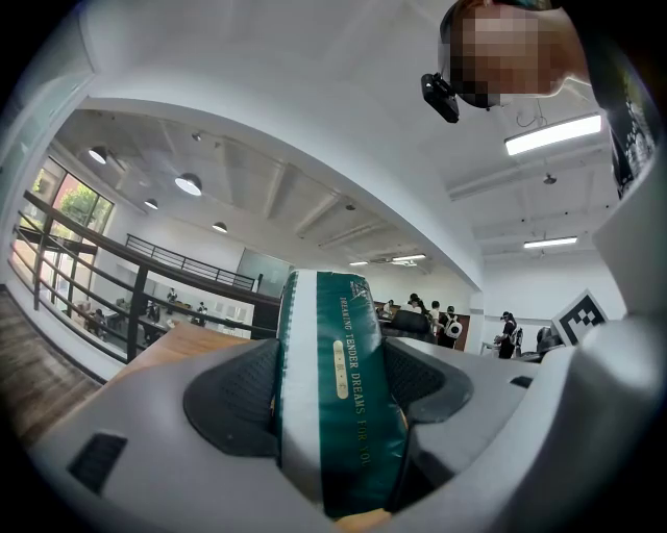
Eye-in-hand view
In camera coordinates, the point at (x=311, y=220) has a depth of 5.09 m.
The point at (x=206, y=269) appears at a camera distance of 5.01 m.
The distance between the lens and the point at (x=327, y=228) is 5.47 m.
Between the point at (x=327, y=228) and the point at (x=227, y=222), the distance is 3.79 m.
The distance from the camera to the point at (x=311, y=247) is 6.89 m.
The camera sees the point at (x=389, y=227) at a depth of 4.20 m.
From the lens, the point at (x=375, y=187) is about 1.45 m away.
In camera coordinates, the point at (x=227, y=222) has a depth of 5.21 m.
